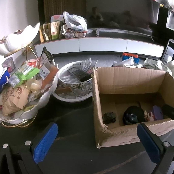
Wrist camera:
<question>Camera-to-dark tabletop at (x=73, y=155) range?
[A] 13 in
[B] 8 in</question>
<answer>B</answer>
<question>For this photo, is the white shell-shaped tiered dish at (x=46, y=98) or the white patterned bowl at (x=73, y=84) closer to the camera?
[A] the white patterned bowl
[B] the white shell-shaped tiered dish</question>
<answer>B</answer>
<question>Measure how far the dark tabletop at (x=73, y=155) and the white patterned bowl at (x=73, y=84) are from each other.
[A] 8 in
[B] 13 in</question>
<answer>A</answer>
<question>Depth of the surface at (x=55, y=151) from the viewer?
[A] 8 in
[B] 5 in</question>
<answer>A</answer>
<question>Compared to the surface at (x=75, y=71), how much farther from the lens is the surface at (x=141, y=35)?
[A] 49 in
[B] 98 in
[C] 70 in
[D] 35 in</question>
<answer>D</answer>
